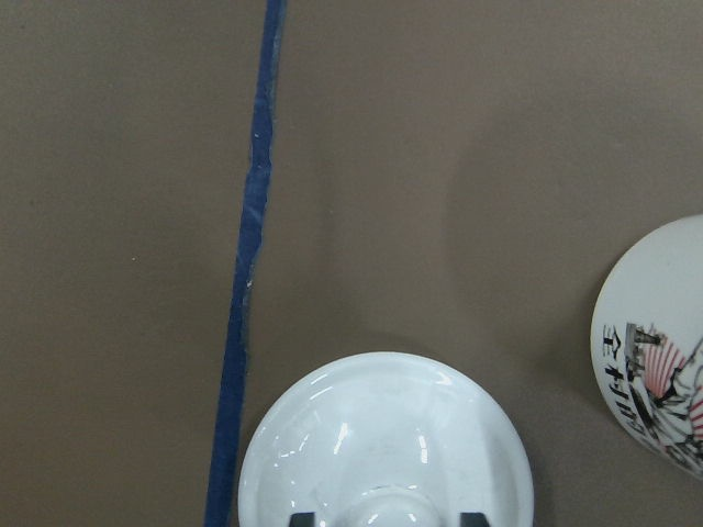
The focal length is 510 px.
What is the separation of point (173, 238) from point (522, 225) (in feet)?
0.446

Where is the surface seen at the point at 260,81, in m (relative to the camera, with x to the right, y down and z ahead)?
(-0.035, -0.072, 0.199)

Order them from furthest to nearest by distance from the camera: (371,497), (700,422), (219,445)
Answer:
(219,445) → (371,497) → (700,422)

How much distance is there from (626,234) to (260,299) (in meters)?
0.146

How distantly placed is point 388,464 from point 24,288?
6.00 inches

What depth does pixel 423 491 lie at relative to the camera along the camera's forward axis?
0.177m

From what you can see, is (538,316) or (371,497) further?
(538,316)

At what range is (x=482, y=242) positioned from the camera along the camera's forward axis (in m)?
0.200

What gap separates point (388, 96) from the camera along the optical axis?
0.200m

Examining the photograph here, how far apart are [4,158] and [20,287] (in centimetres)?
5.0

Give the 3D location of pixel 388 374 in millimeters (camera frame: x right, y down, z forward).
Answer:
(13, 39, 185)

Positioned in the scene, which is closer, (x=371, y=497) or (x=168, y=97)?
(x=371, y=497)

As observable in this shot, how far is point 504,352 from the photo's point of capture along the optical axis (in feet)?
0.654

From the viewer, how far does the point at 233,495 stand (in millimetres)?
196

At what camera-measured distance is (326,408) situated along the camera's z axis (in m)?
0.184

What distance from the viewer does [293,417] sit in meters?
0.184

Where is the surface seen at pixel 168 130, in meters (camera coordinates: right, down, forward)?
(-0.071, -0.053, 0.198)

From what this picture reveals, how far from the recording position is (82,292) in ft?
0.644

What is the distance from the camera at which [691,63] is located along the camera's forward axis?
0.202m

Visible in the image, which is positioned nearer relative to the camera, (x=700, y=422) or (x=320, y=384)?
(x=700, y=422)

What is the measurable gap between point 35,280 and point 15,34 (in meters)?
0.096

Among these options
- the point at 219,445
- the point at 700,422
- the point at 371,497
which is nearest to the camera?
the point at 700,422

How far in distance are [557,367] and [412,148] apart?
10.3cm
